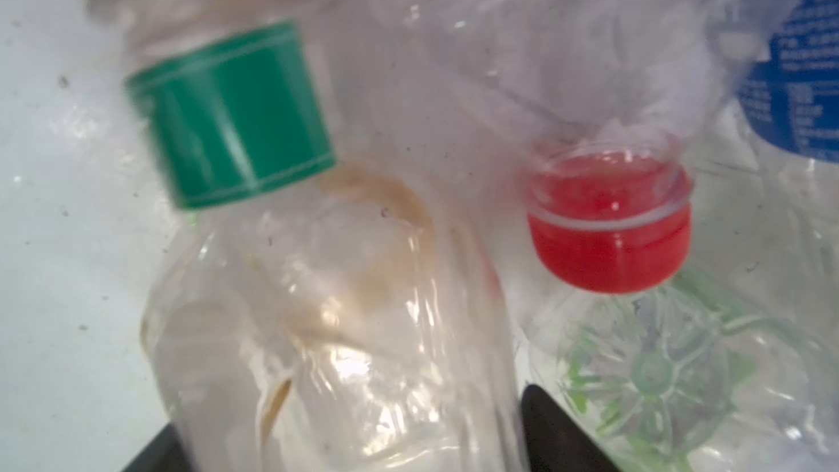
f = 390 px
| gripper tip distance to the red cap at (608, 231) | 7 centimeters |
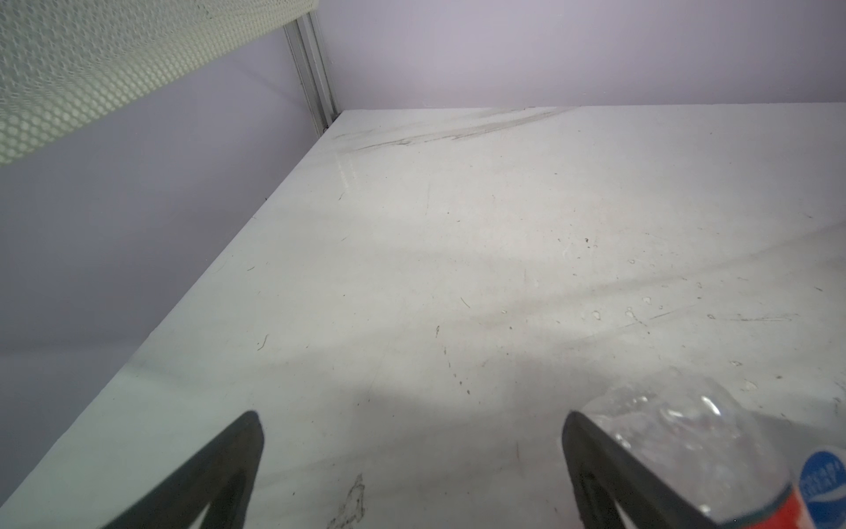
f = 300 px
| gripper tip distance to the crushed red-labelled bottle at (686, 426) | 14 centimeters |
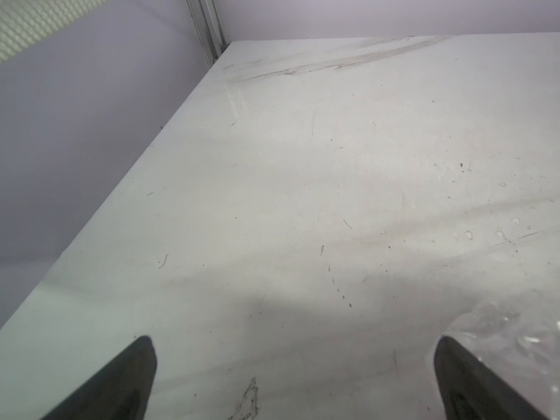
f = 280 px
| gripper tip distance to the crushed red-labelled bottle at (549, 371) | 13 centimeters |
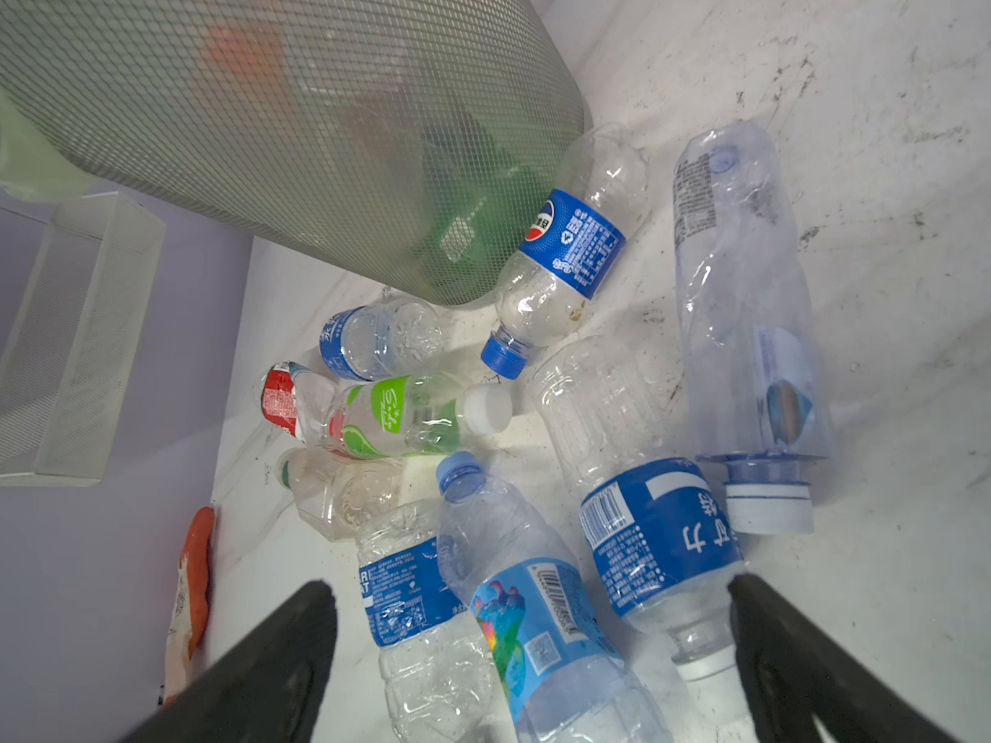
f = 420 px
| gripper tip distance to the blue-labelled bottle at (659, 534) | 10 centimeters |
